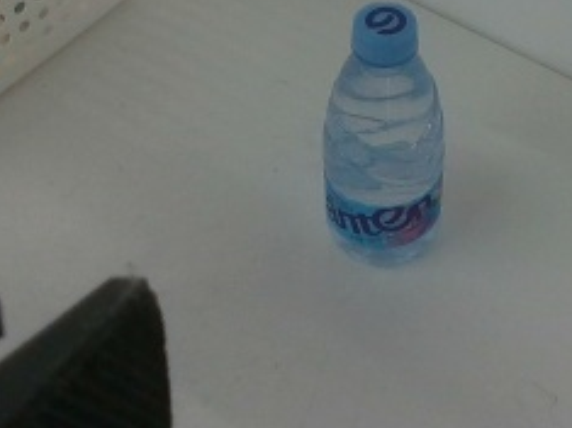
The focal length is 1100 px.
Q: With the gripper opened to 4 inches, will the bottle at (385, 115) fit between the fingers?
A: Yep
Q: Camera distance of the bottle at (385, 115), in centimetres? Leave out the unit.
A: 53.9
